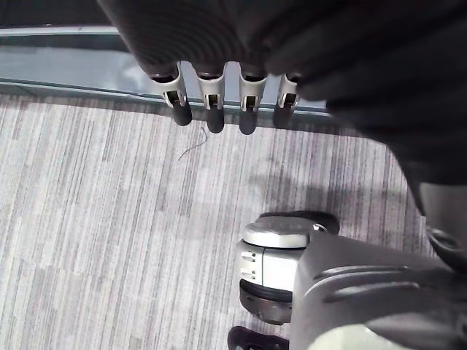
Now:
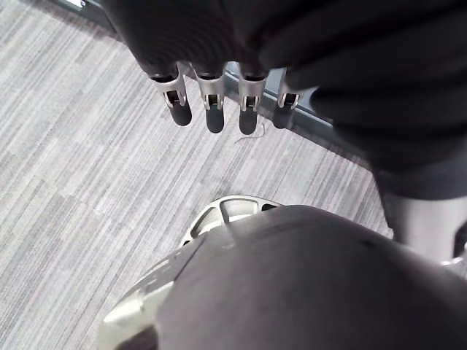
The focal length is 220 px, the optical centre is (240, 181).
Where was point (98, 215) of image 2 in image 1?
[78, 276]
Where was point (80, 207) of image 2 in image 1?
[60, 273]
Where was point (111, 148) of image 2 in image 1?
[68, 208]
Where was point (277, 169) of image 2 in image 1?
[231, 169]
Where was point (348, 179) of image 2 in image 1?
[308, 151]
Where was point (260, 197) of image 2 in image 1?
[224, 203]
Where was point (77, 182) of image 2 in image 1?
[50, 251]
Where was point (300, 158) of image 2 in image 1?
[251, 148]
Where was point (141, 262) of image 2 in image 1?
[130, 308]
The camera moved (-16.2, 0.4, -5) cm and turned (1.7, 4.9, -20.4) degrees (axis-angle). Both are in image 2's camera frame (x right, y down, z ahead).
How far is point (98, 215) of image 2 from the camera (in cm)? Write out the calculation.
In image 1: (78, 276)
Lens distortion: small
With the camera's turn undone = (78, 276) rotated by (-1.7, -4.9, 20.4) degrees = (18, 220)
Parallax in x = 18 - 98 = -80 px
Pixels from centre = 18 - 240 = -222 px
Depth = (focal length * move right - pixels from centre * move ahead) / parallax = (220 * (-16.2) - (-222) * (-5)) / (-80) = (-3564 - 1110) / (-80) = -4674 / (-80) = 58.4 cm
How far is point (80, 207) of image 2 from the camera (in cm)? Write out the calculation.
In image 1: (60, 273)
Lens distortion: small
With the camera's turn undone = (60, 273) rotated by (-1.7, -4.9, 20.4) degrees = (0, 210)
Parallax in x = 0 - 80 = -80 px
Pixels from centre = 0 - 240 = -240 px
Depth = (focal length * move right - pixels from centre * move ahead) / parallax = (220 * (-16.2) - (-240) * (-5)) / (-80) = (-3564 - 1200) / (-80) = -4764 / (-80) = 59.5 cm
